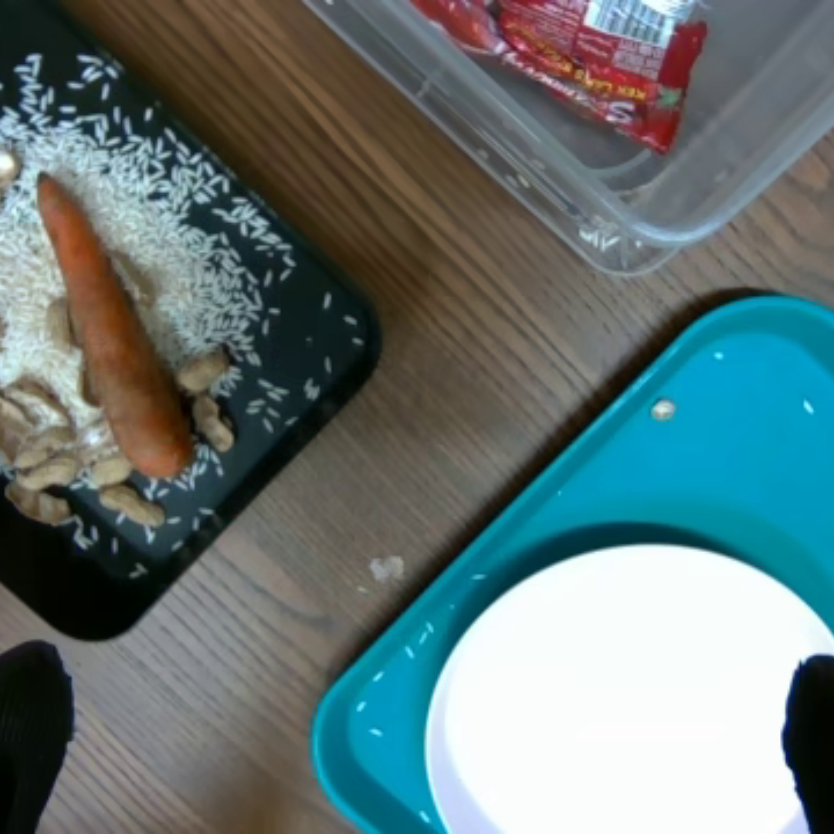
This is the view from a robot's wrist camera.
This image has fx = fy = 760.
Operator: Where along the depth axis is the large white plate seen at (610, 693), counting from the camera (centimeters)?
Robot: The depth is 33.3 cm.
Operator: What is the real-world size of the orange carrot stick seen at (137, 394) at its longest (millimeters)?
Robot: 128 mm or so.
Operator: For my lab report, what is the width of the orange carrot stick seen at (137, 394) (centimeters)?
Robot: Just about 2.4 cm.
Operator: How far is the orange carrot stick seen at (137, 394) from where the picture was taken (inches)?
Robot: Maybe 11.8 in.
